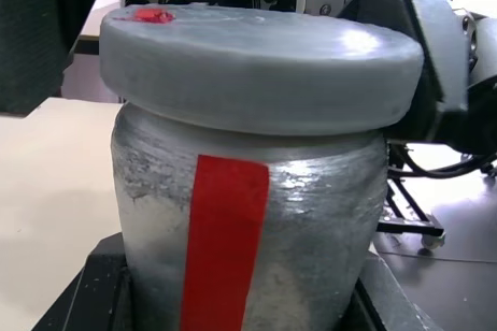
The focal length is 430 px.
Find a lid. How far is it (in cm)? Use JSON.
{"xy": [297, 80], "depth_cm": 5.2}
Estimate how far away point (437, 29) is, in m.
0.07
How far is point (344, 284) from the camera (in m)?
0.07
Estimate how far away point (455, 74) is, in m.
0.06
